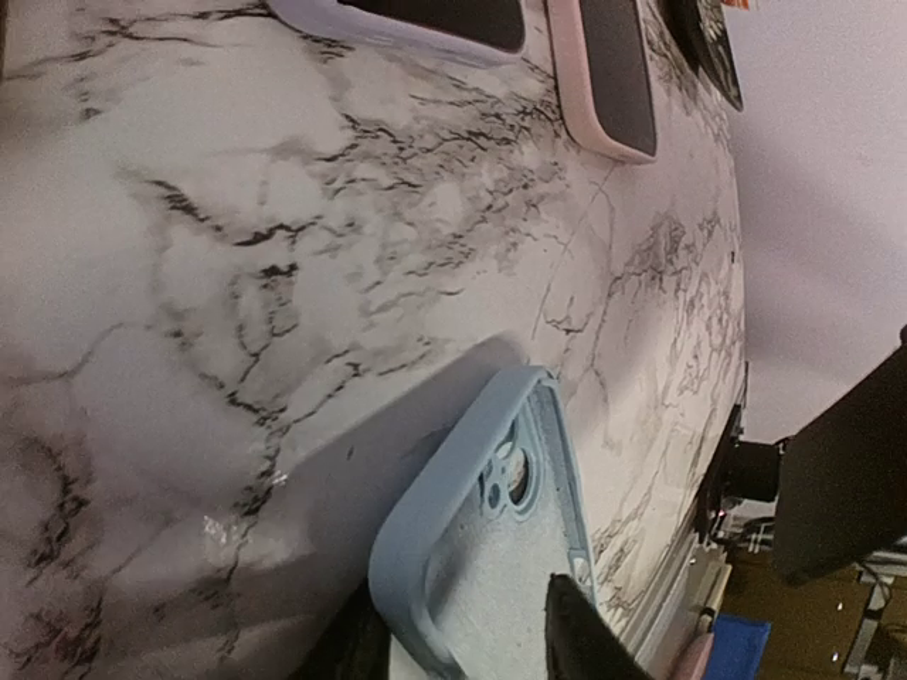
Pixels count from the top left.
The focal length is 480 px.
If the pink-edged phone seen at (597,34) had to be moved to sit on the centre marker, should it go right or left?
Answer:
Left
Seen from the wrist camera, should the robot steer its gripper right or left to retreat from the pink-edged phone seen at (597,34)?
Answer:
Left
